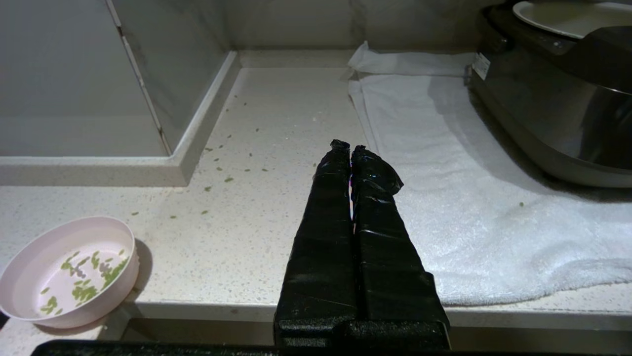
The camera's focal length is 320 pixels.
[request] How far off is the spot at pixel (51, 210) from whoever took this picture?
A: 83.6 cm
B: 41.8 cm
C: 59.1 cm
[reply] B: 41.8 cm
[request] What's the depth of the spot at pixel (240, 286) in this frame?
A: 68.3 cm
B: 33.4 cm
C: 139.8 cm
D: 16.3 cm
[reply] B: 33.4 cm
[request] Depth of the spot at pixel (125, 171) from the viewer?
A: 88.4 cm
B: 43.5 cm
[reply] B: 43.5 cm
[request] Estimate the real-world distance between the spot at pixel (222, 175) and the spot at pixel (240, 286).
A: 18.4 cm
B: 11.7 cm
[reply] A: 18.4 cm
